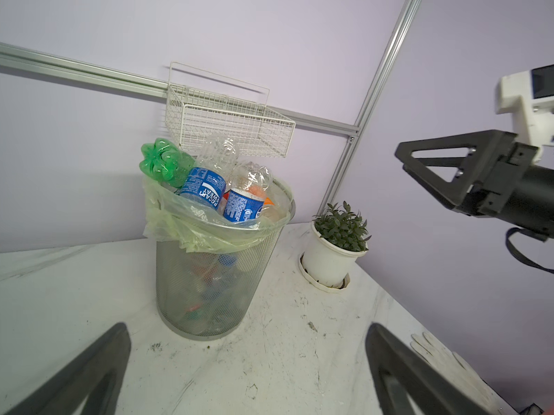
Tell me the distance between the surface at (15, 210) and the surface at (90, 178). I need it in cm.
Looks like 16.3 centimetres.
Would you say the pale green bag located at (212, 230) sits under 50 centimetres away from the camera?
Yes
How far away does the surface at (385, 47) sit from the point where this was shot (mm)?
It's roughly 811 millimetres from the lens.
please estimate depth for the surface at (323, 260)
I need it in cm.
Looks like 68.8 centimetres.
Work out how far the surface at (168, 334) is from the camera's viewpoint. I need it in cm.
Roughly 44.9 centimetres.
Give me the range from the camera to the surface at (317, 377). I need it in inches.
It's roughly 19.4 inches from the lens.
